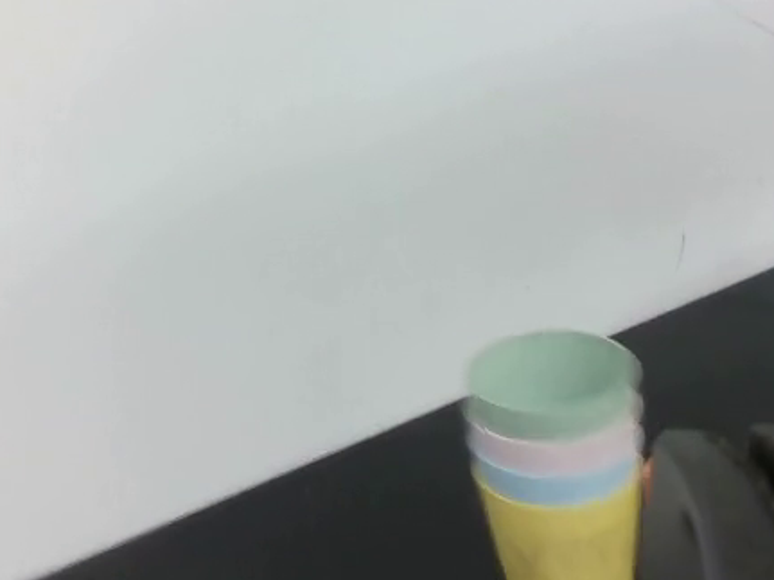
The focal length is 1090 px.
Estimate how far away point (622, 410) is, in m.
0.49
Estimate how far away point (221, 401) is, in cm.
68.9
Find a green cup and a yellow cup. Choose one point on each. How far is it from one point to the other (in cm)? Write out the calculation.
Green cup: at (550, 386), depth ~ 53.3 cm
Yellow cup: at (570, 553), depth ~ 50.8 cm
Difference in the image plane ~ 7.3 cm
Depth difference = 53.3 - 50.8 = 2.5 cm
Straight-line distance = sqrt(difference in the image plane**2 + depth difference**2) = sqrt(7.3**2 + 2.5**2) = 7.7 cm
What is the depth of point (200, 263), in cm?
65.1
